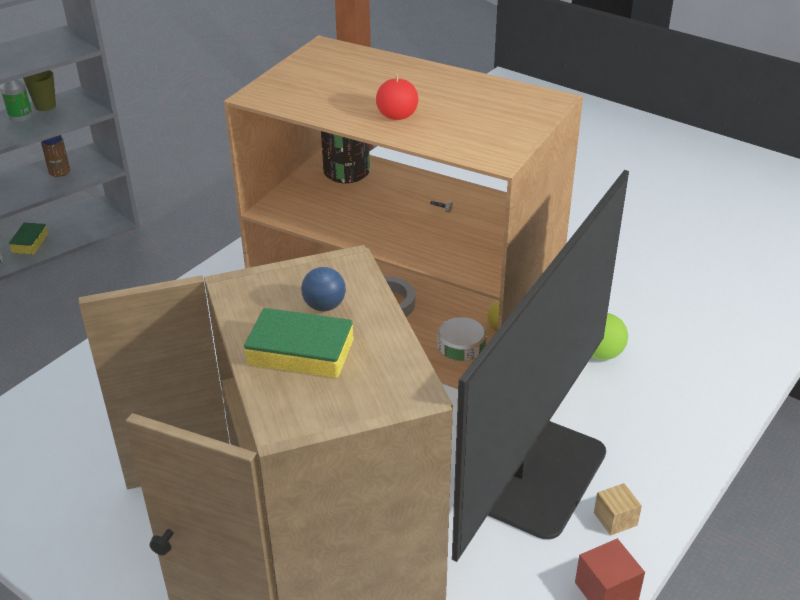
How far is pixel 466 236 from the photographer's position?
1.689 metres

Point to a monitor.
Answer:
[533,391]

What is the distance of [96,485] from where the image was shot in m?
1.560

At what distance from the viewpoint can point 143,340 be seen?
139.1 centimetres

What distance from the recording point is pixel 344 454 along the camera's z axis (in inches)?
45.36

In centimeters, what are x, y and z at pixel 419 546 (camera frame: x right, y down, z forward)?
(2.5, 31.3, 129.9)

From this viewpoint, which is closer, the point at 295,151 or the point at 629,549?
the point at 629,549

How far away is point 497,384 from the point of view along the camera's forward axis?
1.254 m

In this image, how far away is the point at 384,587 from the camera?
1.327 m

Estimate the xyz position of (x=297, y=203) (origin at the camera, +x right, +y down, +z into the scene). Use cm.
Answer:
(-17.8, -16.7, 177.1)

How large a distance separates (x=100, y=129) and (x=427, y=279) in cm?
164.6

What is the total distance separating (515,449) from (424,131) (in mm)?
489

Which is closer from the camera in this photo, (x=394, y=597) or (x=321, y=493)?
(x=321, y=493)

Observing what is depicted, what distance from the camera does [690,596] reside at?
2174 mm

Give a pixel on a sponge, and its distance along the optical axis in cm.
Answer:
(299, 342), 121.2 cm

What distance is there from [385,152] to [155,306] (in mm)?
1076

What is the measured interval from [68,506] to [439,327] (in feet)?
2.213

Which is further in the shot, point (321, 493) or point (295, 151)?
point (295, 151)

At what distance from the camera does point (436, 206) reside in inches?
69.30
